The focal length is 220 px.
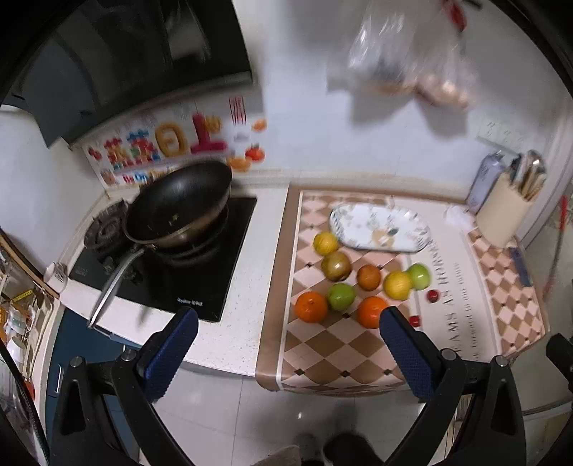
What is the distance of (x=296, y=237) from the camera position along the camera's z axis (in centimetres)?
56.0

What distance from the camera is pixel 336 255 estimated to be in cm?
45.0

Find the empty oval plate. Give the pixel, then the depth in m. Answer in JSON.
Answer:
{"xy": [380, 227], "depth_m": 0.555}

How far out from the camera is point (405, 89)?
0.38 meters

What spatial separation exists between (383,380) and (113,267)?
740 mm

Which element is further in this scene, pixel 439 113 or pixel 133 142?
pixel 133 142

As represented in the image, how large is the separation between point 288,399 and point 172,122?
1281 millimetres

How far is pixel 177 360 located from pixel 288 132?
613 mm

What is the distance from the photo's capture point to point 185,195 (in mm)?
588

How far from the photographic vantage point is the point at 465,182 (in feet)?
1.91

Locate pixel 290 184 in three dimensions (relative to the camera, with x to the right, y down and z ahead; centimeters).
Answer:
(0.8, -19.0, 70.0)

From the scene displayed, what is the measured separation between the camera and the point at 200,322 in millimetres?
429

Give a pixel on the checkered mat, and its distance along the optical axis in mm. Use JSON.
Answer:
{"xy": [322, 348], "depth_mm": 382}

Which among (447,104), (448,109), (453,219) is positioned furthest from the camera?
(453,219)

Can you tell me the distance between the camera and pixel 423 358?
65 millimetres

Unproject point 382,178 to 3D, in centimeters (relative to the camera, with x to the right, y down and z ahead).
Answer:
(30.1, -20.6, 63.7)

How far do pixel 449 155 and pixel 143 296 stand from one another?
986 mm

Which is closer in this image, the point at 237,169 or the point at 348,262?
the point at 348,262

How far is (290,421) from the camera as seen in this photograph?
83.5cm
